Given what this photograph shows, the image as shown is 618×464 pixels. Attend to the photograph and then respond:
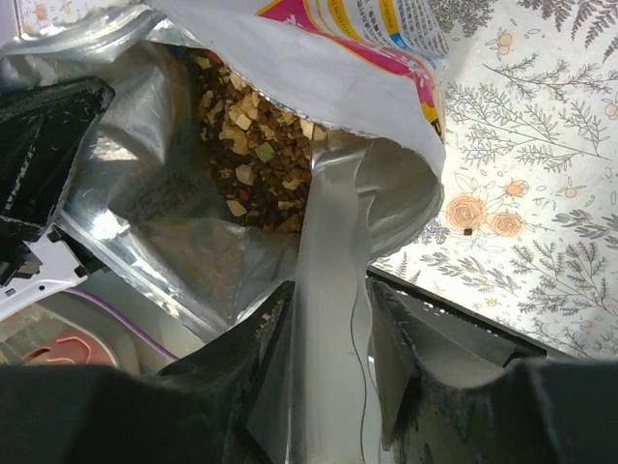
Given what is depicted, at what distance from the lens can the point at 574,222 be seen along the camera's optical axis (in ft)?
1.244

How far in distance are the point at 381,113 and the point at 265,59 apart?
4.7 cm

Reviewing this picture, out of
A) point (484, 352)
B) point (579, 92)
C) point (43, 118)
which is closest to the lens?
point (43, 118)

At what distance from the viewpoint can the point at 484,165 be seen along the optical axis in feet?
1.295

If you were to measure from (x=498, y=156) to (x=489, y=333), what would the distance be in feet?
0.687

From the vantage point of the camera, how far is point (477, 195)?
16.12 inches

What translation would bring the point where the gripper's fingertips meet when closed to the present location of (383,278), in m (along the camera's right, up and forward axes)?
(0.082, -0.037, 0.355)

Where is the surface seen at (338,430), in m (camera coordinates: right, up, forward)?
(0.008, -0.051, 0.106)

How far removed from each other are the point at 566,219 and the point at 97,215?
39.0cm

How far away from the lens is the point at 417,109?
0.157m

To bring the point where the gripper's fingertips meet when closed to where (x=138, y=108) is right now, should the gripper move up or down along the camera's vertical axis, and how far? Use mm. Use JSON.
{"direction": "up", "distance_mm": 87}

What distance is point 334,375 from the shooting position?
0.113 meters

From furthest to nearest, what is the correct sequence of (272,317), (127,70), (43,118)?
(127,70) → (43,118) → (272,317)

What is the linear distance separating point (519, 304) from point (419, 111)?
361 millimetres

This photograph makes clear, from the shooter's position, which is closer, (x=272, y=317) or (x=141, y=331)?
(x=272, y=317)

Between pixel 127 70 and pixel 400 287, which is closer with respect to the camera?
pixel 127 70

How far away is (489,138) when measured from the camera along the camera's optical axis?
0.382m

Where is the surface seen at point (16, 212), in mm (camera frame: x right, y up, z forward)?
(-137, 9, 205)

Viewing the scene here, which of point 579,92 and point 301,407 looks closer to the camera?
point 301,407

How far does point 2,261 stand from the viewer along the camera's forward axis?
0.651 ft

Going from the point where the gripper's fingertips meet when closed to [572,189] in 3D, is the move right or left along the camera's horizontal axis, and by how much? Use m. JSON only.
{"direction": "right", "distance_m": 0.234}

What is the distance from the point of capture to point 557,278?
0.409 meters

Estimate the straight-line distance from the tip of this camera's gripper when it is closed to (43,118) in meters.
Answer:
0.157

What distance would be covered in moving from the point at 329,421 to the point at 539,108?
0.352 metres

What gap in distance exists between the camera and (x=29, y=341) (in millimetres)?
834

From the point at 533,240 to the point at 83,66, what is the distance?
0.397 m

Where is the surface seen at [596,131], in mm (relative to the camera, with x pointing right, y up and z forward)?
(247, 86, 341)
